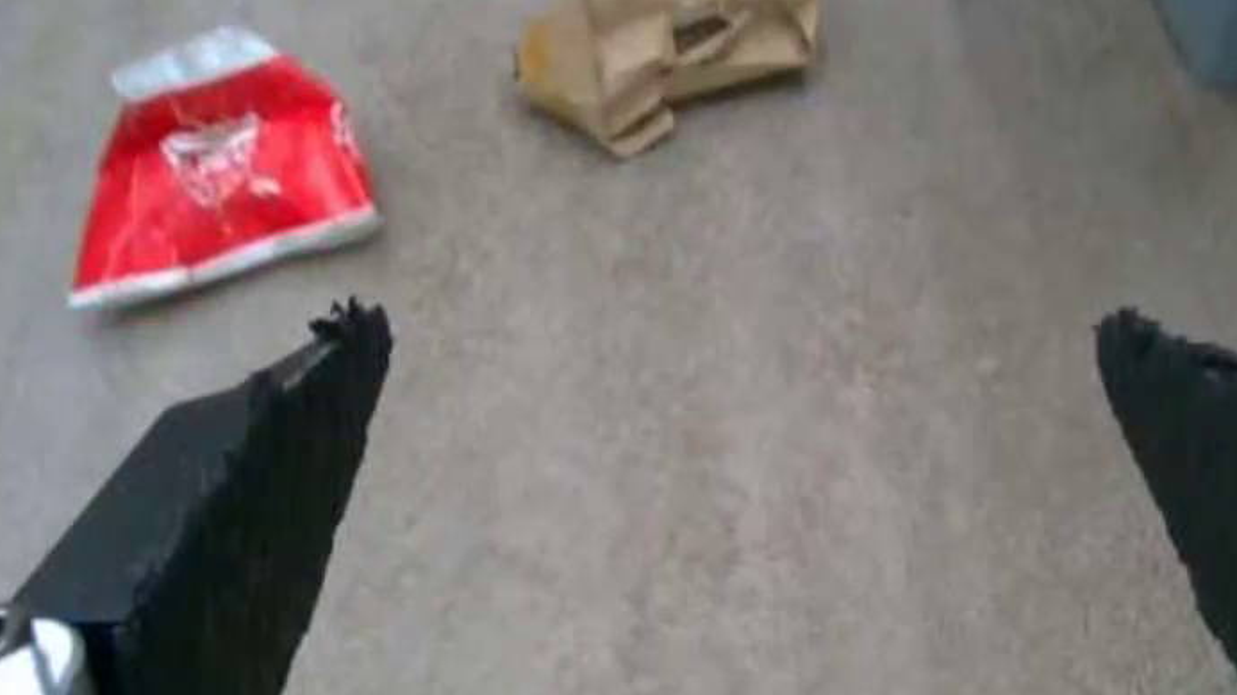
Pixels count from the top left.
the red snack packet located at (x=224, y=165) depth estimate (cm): 46.0
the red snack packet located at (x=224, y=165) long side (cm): 14.2
